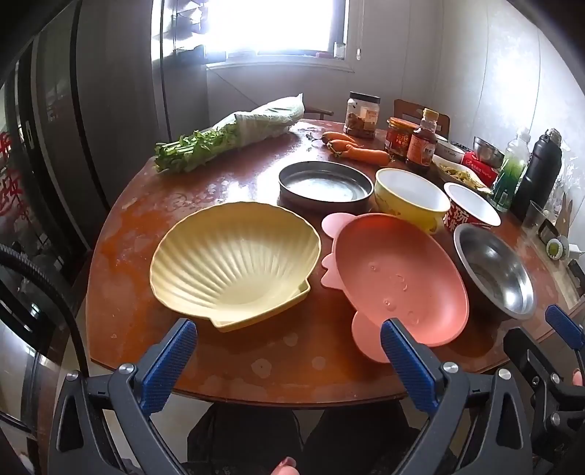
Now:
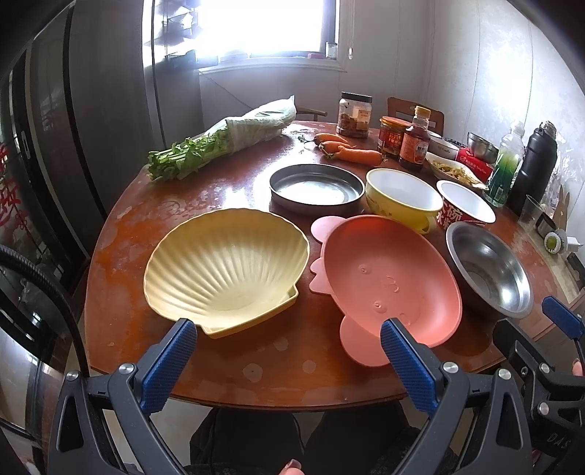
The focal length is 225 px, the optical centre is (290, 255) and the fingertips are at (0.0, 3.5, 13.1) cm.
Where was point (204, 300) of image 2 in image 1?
[212, 293]
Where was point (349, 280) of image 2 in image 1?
[359, 277]
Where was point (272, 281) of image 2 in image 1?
[283, 276]
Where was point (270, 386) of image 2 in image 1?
[279, 382]
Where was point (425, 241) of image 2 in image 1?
[433, 241]
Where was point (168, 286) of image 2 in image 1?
[175, 278]
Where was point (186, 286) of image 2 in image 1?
[194, 279]
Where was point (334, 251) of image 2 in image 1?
[345, 247]
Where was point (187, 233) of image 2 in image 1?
[195, 225]
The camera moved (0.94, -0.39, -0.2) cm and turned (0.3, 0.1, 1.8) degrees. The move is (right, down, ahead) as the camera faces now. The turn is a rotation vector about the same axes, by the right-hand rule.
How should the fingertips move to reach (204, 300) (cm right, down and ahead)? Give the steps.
Match in image 1: (212, 293)
Lens distortion: small
Corrected for the turn = (212, 293) rotated by (-0.3, -0.1, -1.8) degrees = (213, 297)
Shift in x = 213 - 204 = 9 px, too small to triangulate
Estimated depth ~ 18.5 cm
Right of the camera ~ -7.6 cm
Down from the camera ~ 3.9 cm
From the fingertips = (right, down, depth) - fingertips = (-7.6, 3.9, 18.5) - (0.0, 3.5, 13.1) = (-7.6, 0.4, 5.4) cm
If I closed now, would that point be between the fingertips? no
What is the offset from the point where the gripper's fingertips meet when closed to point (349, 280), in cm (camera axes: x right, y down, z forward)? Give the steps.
Match in image 1: (359, 277)
Lens distortion: too large to triangulate
Estimated depth ~ 20.4 cm
Right of the camera ~ 5.5 cm
Down from the camera ~ 2.3 cm
From the fingertips = (right, down, depth) - fingertips = (5.5, 2.3, 20.4) - (0.0, 3.5, 13.1) = (5.5, -1.2, 7.3) cm
If I closed now, would that point be between the fingertips? no
